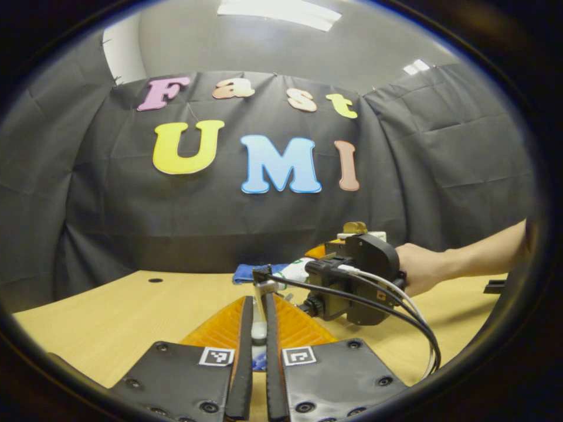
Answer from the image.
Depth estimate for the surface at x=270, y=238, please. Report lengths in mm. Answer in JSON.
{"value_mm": 860}

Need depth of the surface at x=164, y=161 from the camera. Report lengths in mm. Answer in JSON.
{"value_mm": 763}

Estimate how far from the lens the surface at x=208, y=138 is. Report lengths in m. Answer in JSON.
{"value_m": 0.847}

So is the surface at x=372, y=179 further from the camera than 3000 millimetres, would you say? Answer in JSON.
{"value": false}

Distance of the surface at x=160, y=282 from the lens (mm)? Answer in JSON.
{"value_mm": 582}

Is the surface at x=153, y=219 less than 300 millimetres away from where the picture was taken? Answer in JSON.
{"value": false}

